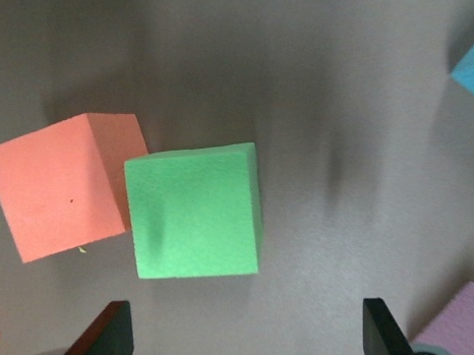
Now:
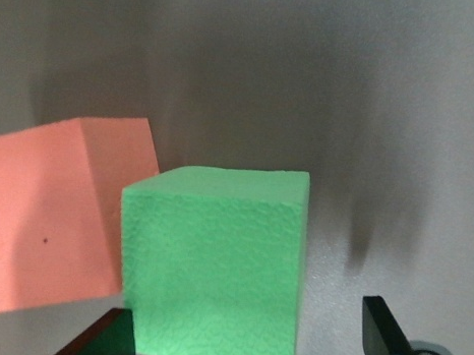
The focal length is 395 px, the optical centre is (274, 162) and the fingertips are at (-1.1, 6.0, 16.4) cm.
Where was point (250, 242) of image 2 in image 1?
[216, 183]
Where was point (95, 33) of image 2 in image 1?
[86, 56]
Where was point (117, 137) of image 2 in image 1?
[114, 127]
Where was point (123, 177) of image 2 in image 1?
[121, 154]
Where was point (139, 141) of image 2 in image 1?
[130, 130]
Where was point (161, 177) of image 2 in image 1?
[150, 154]
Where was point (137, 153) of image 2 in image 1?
[130, 137]
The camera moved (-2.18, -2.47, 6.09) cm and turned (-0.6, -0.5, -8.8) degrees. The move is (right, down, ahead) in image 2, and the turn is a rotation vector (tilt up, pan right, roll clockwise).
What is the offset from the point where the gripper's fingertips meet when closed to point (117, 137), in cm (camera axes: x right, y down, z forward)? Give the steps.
In image 1: (114, 127)
Lens distortion: small
Without the rotation = (114, 127) rotated by (0.6, 0.5, 8.8) degrees = (125, 99)
Disparity in y = 99 − 137 = -38 px
Pixels from centre = 99 − 162 = -63 px
Depth = (focal length × move down − pixels from centre × move ahead) ÷ disparity = (395 × (-2.47) − (-63) × 6.09) ÷ (-38) = (-975.65 − (-383.67)) ÷ (-38) = -591.98 ÷ (-38) = 15.6 cm
Right of the camera = (x − centre x) × depth ÷ focal length = (117 − 274) × 15.6 ÷ 395 = -6.2 cm
Down from the camera = (y − centre y) × depth ÷ focal length = (137 − 162) × 15.6 ÷ 395 = -1.0 cm
Offset = (right, down, depth) − fingertips = (-6.2, -1.0, 15.6) − (-1.1, 6.0, 16.4) = (-5.1, -7.0, -0.8) cm
Would the fingertips close on that exact spot? no
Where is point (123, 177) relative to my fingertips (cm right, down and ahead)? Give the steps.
In image 1: (121, 154)
Lens distortion: small
Without the rotation = (121, 154) rotated by (0.6, 0.5, 8.8) degrees = (128, 127)
Disparity in y = 127 − 177 = -50 px
Pixels from centre = 127 − 162 = -35 px
Depth = (focal length × move down − pixels from centre × move ahead) ÷ disparity = (395 × (-2.47) − (-35) × 6.09) ÷ (-50) = (-975.65 − (-213.15)) ÷ (-50) = -762.5 ÷ (-50) = 15.2 cm
Right of the camera = (x − centre x) × depth ÷ focal length = (123 − 274) × 15.2 ÷ 395 = -5.8 cm
Down from the camera = (y − centre y) × depth ÷ focal length = (177 − 162) × 15.2 ÷ 395 = 0.6 cm
Offset = (right, down, depth) − fingertips = (-5.8, 0.6, 15.2) − (-1.1, 6.0, 16.4) = (-4.7, -5.4, -1.2) cm
Would the fingertips close on that exact spot? no
